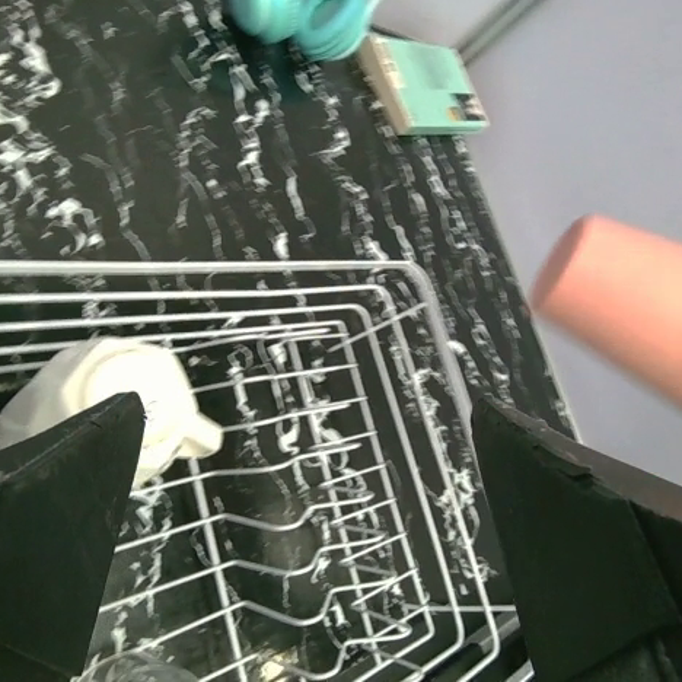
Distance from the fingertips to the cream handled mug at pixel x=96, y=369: 14.1 centimetres.
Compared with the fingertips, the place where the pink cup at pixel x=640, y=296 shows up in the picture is higher.
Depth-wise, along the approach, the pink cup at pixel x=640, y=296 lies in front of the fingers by 11.8 centimetres.
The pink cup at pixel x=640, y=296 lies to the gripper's right.
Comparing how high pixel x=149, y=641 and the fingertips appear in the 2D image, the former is lower.
